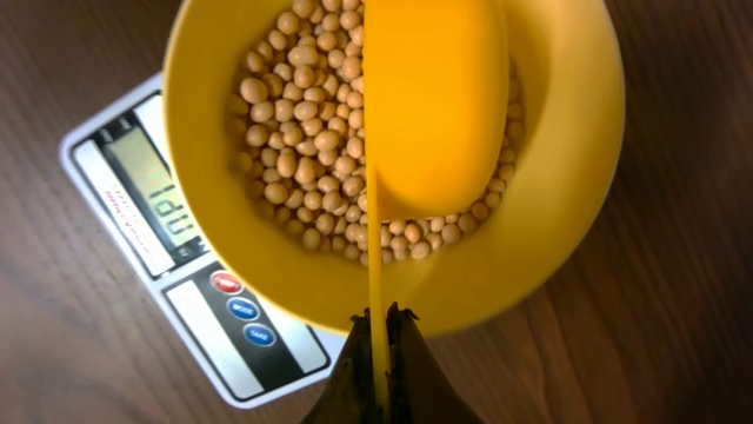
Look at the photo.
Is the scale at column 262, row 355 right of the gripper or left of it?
Left
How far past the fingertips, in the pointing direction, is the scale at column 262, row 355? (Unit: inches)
2.5 in
